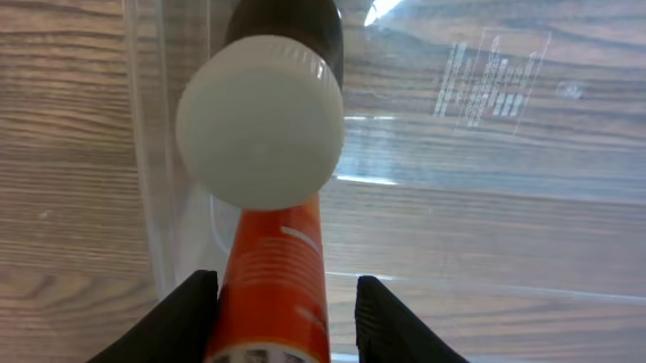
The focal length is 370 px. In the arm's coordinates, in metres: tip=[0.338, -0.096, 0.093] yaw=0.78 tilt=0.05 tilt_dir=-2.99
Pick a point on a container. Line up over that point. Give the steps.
Container: pixel (483, 194)
Spot straight below the gripper: (291, 142)
Offset right in the image ≈ 0.103 m
Offset up in the image ≈ -0.028 m
Image right, in the arm's axes = (cos(yaw), sin(yaw)) = (cos(0.78), sin(0.78)) = (0.711, 0.703)
Image up, in the arm's axes = (-sin(yaw), cos(yaw)) = (-0.703, 0.711)
Move = offset right · image right + offset up · image up = 0.103 · (0.711, 0.703) + (-0.028) · (-0.703, 0.711) = (0.093, 0.053) m
Goal = tip + move = (0.338, -0.096) + (0.093, 0.053) = (0.431, -0.043) m
Length of the move = √(0.093² + 0.053²) = 0.107 m
Lined up before the move (within 0.02 m)? 0.107 ≥ 0.02, so no
